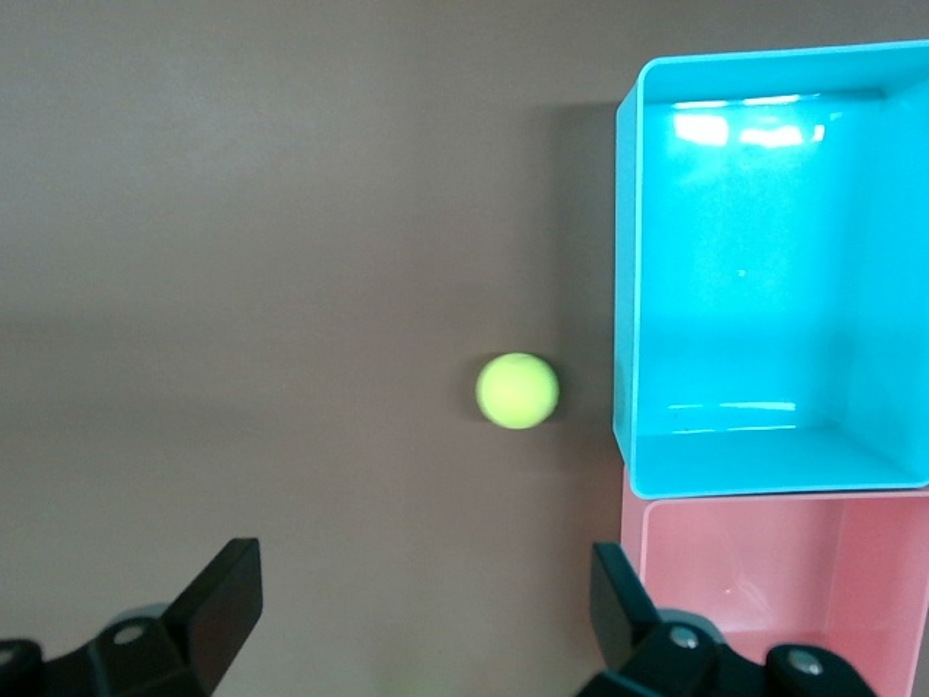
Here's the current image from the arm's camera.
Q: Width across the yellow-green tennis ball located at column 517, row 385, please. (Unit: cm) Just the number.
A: 7.1
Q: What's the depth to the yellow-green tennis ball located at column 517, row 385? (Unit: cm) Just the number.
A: 48.1
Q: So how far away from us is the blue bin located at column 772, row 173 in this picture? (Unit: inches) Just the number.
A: 18.7
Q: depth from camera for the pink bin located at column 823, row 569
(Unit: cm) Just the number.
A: 55.8
